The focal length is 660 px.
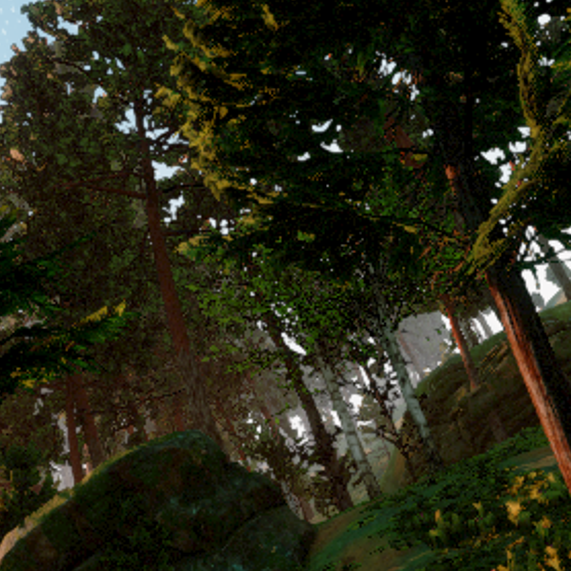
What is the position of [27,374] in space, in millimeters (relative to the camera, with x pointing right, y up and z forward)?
(-1108, -381, 2897)

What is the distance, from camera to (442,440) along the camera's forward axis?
43.5m

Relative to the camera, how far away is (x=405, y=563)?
40.3ft

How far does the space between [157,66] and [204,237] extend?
1041 inches

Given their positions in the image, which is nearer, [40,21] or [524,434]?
[524,434]

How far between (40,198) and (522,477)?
104ft

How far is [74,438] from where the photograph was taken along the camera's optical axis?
3399 cm

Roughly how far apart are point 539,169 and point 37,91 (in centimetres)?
4469

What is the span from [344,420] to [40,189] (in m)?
21.7

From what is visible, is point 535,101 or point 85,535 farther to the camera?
point 85,535

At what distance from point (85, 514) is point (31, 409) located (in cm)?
2979

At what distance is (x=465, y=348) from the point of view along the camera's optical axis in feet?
140

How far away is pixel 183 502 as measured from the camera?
16215 millimetres

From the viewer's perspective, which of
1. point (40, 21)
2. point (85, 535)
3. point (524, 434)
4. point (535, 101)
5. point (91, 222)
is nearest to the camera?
point (535, 101)

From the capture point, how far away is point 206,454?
57.3ft

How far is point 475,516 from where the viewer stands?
41.7 feet

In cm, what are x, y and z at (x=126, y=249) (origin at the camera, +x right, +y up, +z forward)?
(-896, 209, 3755)

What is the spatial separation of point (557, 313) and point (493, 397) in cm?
897

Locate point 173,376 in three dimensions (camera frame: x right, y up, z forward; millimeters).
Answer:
(-7464, -6089, 44796)

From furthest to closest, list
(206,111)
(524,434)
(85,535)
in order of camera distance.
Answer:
(524,434) > (85,535) > (206,111)

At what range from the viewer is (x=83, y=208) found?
38.4 metres

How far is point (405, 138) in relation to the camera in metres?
35.4
